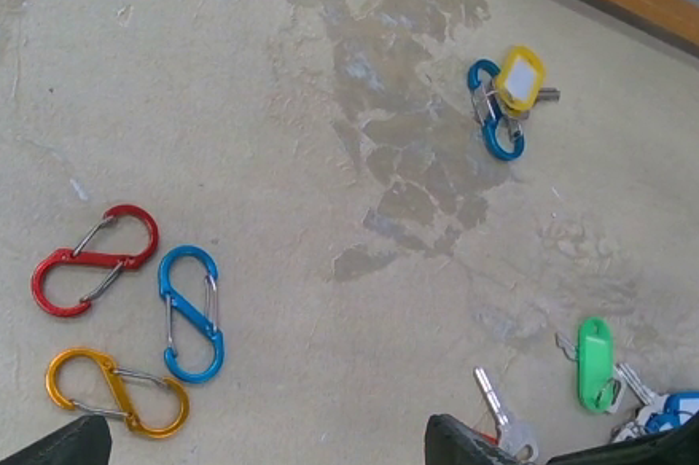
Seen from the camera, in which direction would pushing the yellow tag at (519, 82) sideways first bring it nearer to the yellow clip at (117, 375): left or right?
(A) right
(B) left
B
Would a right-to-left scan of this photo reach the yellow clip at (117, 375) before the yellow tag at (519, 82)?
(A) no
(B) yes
A
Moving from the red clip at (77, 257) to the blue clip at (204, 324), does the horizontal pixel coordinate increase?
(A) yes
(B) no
A
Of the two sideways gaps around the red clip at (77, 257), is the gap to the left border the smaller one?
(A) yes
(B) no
A
